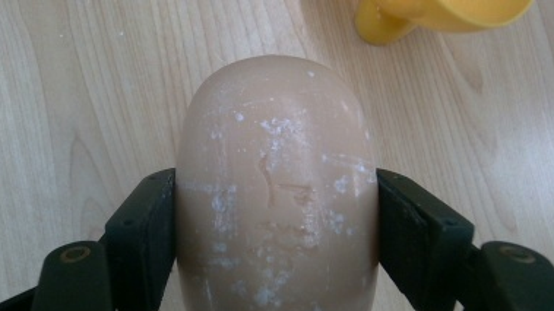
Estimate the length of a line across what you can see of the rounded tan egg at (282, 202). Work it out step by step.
Actual size ≈ 4.8 cm
Edge pixels: (177, 202), (377, 202)
Size in the image = 377 - 177 = 200 px
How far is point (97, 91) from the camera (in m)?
0.16
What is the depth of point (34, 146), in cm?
15.6
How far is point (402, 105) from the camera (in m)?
0.18
